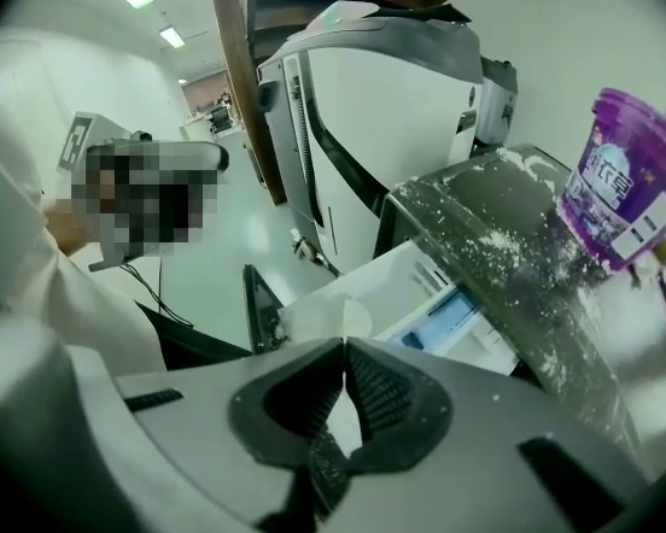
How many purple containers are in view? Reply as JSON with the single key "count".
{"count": 1}

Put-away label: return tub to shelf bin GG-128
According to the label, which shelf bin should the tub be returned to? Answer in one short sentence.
The tub should be returned to shelf bin GG-128.

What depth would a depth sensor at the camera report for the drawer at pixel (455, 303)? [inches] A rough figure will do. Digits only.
6

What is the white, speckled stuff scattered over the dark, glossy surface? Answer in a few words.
Spilled white powder

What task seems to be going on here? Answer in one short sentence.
A robot seems to be adding laundry powder to a washing machine's detergent drawer.

